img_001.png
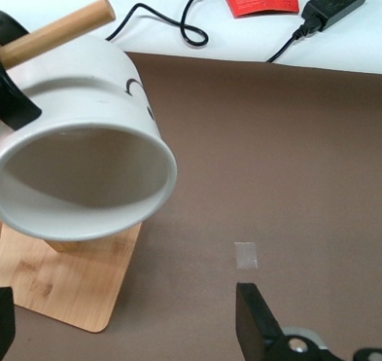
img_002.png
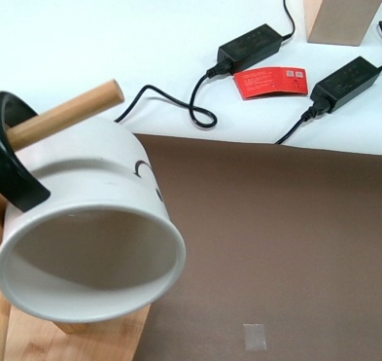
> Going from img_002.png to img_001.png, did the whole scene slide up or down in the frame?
up
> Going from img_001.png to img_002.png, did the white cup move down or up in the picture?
down
